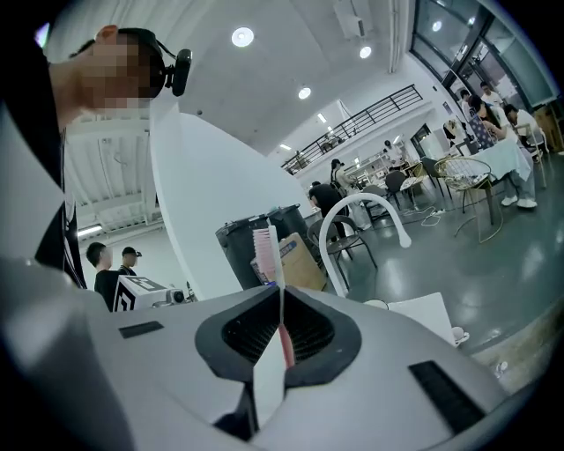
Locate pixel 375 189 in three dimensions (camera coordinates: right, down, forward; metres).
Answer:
(1.672, -0.577, 2.121)

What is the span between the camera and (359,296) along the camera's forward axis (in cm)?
95.1

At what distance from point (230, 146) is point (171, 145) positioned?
85.71 inches

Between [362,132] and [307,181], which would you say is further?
[307,181]

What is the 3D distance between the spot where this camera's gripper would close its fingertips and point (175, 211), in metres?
0.839

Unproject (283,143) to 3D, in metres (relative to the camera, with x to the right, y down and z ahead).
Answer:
(-0.047, -4.279, 6.664)

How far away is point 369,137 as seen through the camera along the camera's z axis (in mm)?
4328

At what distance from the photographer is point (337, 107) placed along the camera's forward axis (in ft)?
17.159

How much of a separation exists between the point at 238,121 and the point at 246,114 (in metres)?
0.459

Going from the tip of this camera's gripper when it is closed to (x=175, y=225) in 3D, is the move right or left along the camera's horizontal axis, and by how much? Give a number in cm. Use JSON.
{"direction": "left", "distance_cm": 60.4}

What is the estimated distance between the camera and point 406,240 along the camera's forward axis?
10.13 inches

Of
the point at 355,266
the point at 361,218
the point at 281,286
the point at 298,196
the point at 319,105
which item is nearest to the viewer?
the point at 281,286

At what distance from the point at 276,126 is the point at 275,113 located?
2.460 feet

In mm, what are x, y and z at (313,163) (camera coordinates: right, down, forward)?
(1384, -2765, 5971)

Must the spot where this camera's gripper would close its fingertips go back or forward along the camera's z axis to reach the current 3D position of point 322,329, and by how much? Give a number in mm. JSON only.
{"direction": "back", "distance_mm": 40}

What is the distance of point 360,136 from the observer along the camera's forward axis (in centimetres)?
441.4

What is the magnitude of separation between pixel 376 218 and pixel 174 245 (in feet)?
11.420

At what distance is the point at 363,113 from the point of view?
4285 mm

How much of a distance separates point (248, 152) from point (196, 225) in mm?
2905

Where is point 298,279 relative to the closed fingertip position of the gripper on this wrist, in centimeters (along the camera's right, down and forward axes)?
(13.8, 48.8, 106.6)

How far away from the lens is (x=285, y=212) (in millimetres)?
1875

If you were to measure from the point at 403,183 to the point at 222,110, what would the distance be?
20.776ft

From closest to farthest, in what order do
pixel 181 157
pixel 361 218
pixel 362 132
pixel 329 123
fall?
pixel 181 157
pixel 361 218
pixel 362 132
pixel 329 123

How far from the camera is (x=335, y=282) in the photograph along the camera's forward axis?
29.1 cm

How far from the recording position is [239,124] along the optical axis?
16.883 feet

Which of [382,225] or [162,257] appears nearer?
[382,225]

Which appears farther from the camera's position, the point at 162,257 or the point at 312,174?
the point at 312,174
